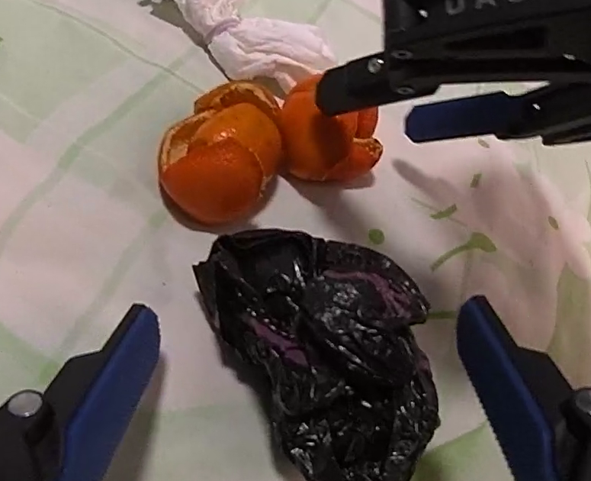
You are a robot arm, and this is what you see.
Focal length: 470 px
From the viewpoint of this shot, is the twisted white tissue located at 230,19 under 43 cm away? Return a boolean.
True

What's the depth of the spot at 252,190 in this frame?
~16.6 cm

Depth reading at the crumpled black plastic bag located at 329,354?
~11.3 cm

What's the camera depth reading for the spot at 149,231?
~16.4 cm

I'm trying to figure out if the spot at 492,234 or the spot at 176,397 is closer to the camera. Which?
The spot at 176,397

What depth would a depth sensor at the camera report for the spot at 471,146?
~26.0 cm

